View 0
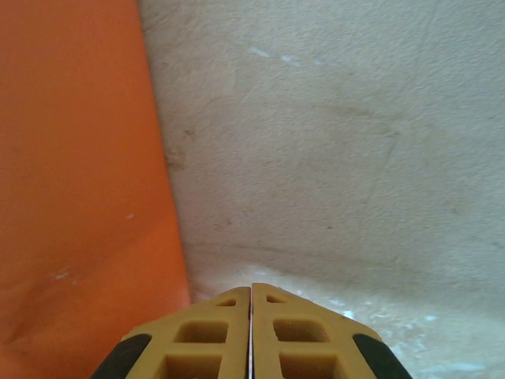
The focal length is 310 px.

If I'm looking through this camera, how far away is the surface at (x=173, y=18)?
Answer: It's 9.6 centimetres away.
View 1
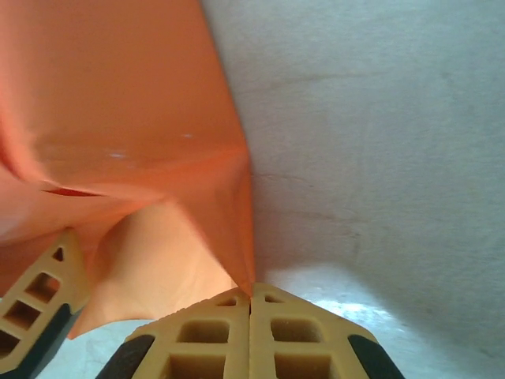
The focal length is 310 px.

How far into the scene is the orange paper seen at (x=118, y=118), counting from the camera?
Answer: Its depth is about 9.9 centimetres.
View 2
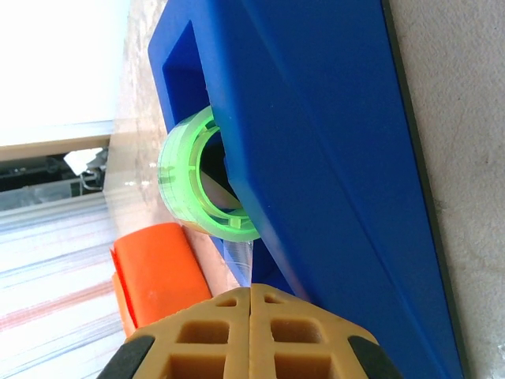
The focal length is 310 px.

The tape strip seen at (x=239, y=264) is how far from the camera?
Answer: The camera is 11.0 centimetres from the tape strip seen at (x=239, y=264).
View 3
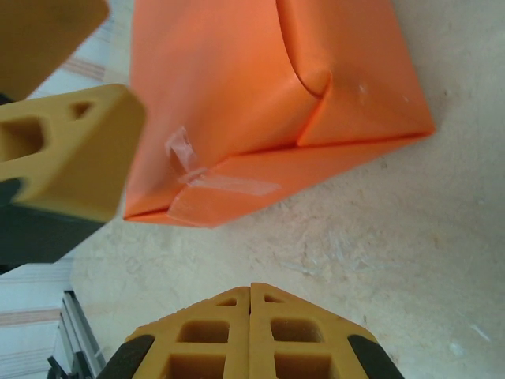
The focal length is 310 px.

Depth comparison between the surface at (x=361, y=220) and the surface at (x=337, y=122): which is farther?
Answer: The surface at (x=361, y=220) is further.
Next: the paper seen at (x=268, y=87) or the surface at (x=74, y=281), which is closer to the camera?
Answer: That's the paper seen at (x=268, y=87).
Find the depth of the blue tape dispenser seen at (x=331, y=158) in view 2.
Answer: Approximately 8.4 centimetres.
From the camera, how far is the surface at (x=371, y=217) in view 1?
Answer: Approximately 9.3 centimetres.
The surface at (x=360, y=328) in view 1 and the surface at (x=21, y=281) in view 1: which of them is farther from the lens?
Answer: The farther one is the surface at (x=21, y=281) in view 1.
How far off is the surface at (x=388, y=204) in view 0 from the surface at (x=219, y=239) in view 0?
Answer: Somewhere around 5.8 centimetres.
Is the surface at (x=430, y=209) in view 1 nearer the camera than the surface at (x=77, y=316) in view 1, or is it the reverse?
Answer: That's the surface at (x=430, y=209) in view 1.
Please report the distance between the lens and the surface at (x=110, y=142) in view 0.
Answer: I'd estimate 8.9 centimetres.
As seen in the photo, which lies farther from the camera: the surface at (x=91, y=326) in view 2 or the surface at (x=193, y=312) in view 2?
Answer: The surface at (x=91, y=326) in view 2 is deeper.
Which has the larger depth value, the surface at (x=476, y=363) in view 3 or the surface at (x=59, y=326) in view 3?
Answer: The more distant is the surface at (x=59, y=326) in view 3.
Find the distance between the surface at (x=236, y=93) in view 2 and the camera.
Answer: 7.3 centimetres from the camera.
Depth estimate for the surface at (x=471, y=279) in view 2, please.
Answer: About 10.0 centimetres.
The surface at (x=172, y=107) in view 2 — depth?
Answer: 10.8 centimetres from the camera.
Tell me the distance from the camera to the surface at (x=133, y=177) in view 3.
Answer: Roughly 16.9 centimetres.
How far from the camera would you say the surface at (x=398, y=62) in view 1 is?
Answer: Estimated at 8.2 centimetres.
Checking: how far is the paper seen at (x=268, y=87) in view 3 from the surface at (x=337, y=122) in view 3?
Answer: That's roughly 2.5 centimetres.
